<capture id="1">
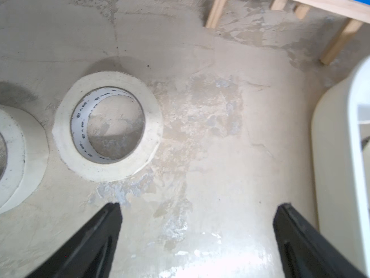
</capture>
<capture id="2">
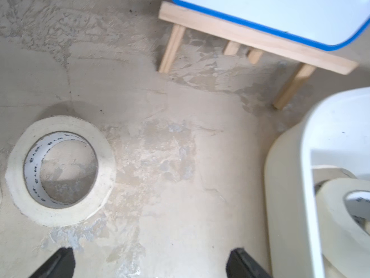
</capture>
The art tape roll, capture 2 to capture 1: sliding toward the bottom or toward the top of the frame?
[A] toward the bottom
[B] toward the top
B
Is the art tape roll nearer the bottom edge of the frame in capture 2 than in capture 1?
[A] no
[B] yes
B
